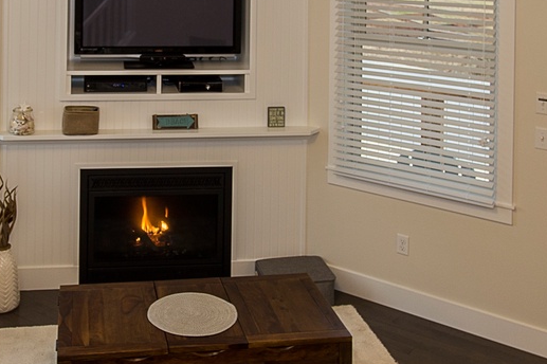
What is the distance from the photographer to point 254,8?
5.36m

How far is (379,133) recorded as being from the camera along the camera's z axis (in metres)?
5.25

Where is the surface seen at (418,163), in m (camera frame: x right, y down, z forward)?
(0.76, -0.10, 5.11)

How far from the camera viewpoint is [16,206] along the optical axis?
5200mm

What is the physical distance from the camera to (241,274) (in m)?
5.57

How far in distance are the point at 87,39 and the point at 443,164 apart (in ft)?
6.65

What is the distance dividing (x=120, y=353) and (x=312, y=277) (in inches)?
72.9

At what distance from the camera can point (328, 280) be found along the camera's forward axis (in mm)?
5203

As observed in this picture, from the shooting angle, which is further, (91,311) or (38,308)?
(38,308)

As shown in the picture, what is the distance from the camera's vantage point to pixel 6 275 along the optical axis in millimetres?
4975

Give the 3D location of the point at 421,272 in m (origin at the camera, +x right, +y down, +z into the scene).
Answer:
(0.79, 0.49, 5.21)

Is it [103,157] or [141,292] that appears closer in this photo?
[141,292]

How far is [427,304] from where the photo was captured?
17.0 feet

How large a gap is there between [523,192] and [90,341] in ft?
7.56

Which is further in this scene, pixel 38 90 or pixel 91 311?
pixel 38 90

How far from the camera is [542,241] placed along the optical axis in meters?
4.71

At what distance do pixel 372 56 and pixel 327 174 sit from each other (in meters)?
0.73

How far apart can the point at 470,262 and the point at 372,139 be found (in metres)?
0.85

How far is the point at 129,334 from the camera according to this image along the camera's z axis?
3.68m

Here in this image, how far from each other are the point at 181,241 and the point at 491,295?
172 cm

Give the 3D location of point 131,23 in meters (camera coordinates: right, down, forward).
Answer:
(-0.78, -0.87, 5.20)
